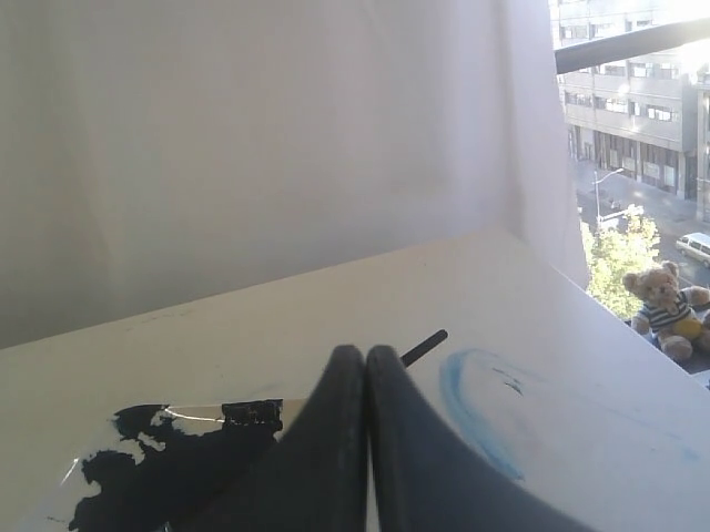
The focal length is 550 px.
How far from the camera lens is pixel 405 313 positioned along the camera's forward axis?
595 mm

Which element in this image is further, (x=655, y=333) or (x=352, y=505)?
(x=655, y=333)

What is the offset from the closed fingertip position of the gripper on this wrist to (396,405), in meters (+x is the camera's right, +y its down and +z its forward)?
(0.005, -0.007, -0.030)

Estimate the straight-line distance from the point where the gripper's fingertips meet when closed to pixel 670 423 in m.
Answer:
0.34

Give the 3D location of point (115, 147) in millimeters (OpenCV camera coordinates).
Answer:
(-326, -130, 754)

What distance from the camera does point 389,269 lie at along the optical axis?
711 millimetres

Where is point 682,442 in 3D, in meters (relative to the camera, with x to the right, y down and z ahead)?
(0.212, 0.130, 0.356)

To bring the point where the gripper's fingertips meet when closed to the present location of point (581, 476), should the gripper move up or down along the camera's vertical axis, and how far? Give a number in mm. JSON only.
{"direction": "down", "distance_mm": 114}

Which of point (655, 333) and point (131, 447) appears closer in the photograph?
point (131, 447)

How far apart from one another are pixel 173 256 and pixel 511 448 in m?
0.58

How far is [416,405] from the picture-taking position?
0.09 metres

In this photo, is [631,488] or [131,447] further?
[131,447]

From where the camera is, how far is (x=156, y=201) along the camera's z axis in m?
0.78

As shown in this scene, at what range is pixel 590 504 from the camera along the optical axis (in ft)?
1.08

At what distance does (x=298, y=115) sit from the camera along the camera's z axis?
75.6cm

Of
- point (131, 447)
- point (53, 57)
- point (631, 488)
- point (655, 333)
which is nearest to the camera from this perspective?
point (631, 488)

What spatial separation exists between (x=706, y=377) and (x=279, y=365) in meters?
1.29

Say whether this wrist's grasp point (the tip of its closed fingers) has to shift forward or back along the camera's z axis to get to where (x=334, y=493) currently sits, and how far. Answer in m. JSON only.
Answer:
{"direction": "back", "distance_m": 0.053}

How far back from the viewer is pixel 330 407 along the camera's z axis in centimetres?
9.0

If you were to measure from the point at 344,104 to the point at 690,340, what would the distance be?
127.5 cm

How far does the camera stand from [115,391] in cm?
57.2

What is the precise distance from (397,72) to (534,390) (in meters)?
0.47

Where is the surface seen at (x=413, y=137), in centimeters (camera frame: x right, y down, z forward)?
(8.4, -14.8, 77.5)

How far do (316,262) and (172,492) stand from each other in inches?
17.97

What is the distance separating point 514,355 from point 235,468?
0.25 meters

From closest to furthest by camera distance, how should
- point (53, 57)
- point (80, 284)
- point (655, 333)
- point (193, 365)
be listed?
point (193, 365), point (53, 57), point (80, 284), point (655, 333)

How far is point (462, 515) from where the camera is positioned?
0.198 feet
